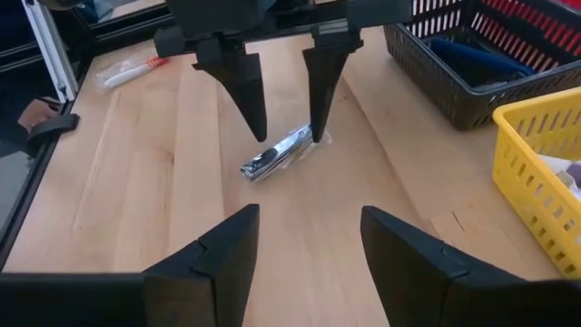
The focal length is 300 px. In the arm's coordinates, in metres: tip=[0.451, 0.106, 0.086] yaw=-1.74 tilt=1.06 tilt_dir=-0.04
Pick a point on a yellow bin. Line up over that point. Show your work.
Yellow bin: pixel (539, 121)
Going straight down, the gripper lands at: (339, 291)
Error right in the picture ≈ 0.133 m
Error up in the picture ≈ 0.080 m
Picture right, in the arm's axes = (cos(yaw), sin(yaw)) = (cos(-1.74), sin(-1.74)) = (-0.168, -0.986)
Picture up, in the arm's axes = (-sin(yaw), cos(yaw)) = (0.986, -0.168)
Move = error right * picture right + error up * picture up = 0.133 * (-0.168, -0.986) + 0.080 * (0.986, -0.168) = (0.057, -0.145) m
Target = tip + move = (0.451, 0.106) + (0.057, -0.145) = (0.508, -0.039) m
Length of the move = sqrt(0.057^2 + (-0.145)^2) = 0.156 m
Lined up to begin with (within 0.02 m)? 0.156 >= 0.02, so no
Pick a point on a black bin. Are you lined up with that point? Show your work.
Black bin: pixel (523, 30)
Going straight down, the gripper lands at: (339, 291)
Error right in the picture ≈ 0.180 m
Error up in the picture ≈ 0.195 m
Picture right, in the arm's axes = (cos(yaw), sin(yaw)) = (cos(-1.74), sin(-1.74)) = (-0.168, -0.986)
Picture up, in the arm's axes = (-sin(yaw), cos(yaw)) = (0.986, -0.168)
Move = error right * picture right + error up * picture up = 0.180 * (-0.168, -0.986) + 0.195 * (0.986, -0.168) = (0.162, -0.210) m
Target = tip + move = (0.451, 0.106) + (0.162, -0.210) = (0.613, -0.104) m
Length of the move = sqrt(0.162^2 + (-0.210)^2) = 0.265 m
Lined up (within 0.02 m)? 0.265 >= 0.02, so no
